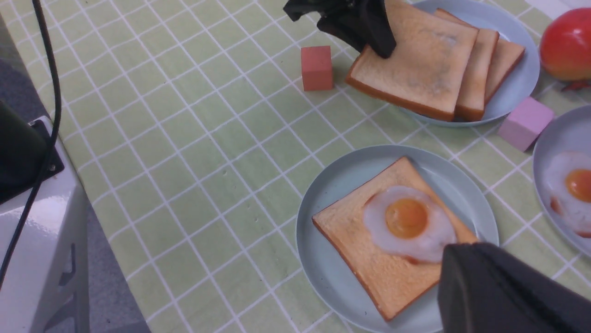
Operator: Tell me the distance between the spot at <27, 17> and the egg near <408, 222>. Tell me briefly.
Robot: Best guess: 59.4cm.
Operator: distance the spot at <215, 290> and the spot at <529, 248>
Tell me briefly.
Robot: Roughly 30.0cm in a straight line.
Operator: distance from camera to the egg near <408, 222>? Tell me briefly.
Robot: It's about 38.7cm away.
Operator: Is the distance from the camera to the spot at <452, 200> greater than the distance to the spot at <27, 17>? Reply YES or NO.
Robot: NO
